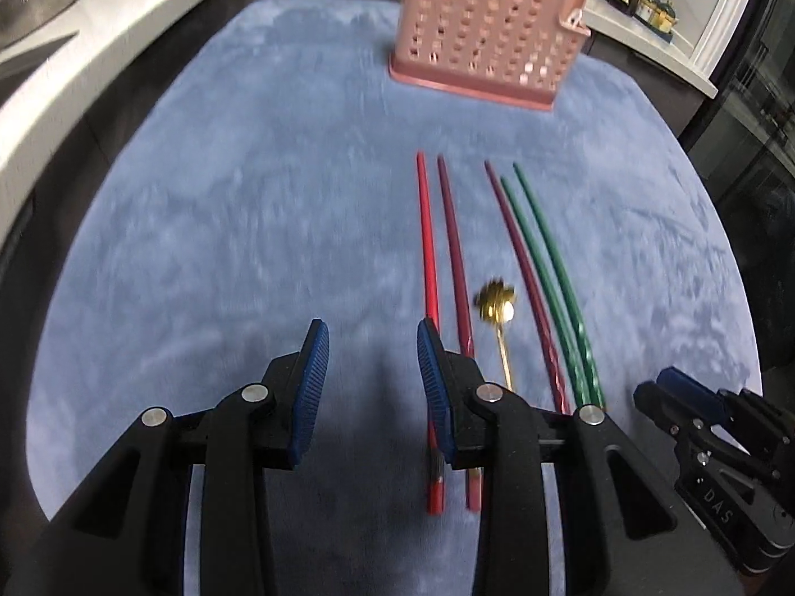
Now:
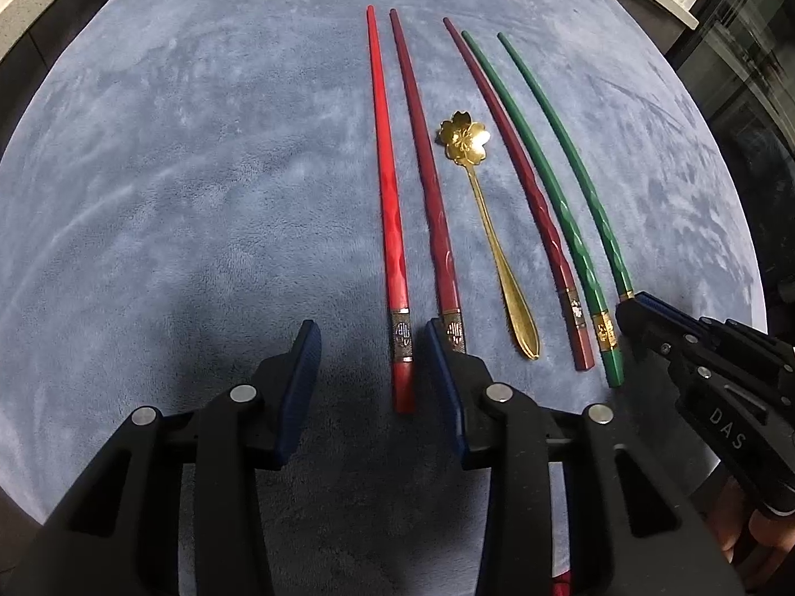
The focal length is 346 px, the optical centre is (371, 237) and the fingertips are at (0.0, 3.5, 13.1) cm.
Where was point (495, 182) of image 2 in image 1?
[518, 337]
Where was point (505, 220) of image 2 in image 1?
[523, 369]
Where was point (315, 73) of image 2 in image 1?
[374, 234]
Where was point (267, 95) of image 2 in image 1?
[333, 255]
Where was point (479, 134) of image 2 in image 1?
[509, 298]
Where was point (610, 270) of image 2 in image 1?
[605, 399]
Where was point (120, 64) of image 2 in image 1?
[188, 189]
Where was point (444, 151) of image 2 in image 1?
[479, 312]
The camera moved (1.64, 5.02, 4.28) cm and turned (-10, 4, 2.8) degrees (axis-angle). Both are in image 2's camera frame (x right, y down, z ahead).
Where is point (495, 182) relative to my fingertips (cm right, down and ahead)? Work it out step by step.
Match in image 1: (518, 337)
Lens distortion: too large to triangulate
Estimated depth ≈ 16.2 cm
Right of the camera ≈ 6.1 cm
Down from the camera ≈ -2.7 cm
From the fingertips = (right, down, depth) − fingertips = (6.1, -2.7, 16.2) − (0.0, 3.5, 13.1) = (6.1, -6.2, 3.1) cm
Between the fingers? no
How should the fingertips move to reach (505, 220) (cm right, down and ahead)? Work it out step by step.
Match in image 1: (523, 369)
Lens distortion: too large to triangulate
Estimated depth ≈ 15.4 cm
Right of the camera ≈ 6.3 cm
Down from the camera ≈ -0.8 cm
From the fingertips = (right, down, depth) − fingertips = (6.3, -0.8, 15.4) − (0.0, 3.5, 13.1) = (6.3, -4.3, 2.3) cm
Between the fingers? no
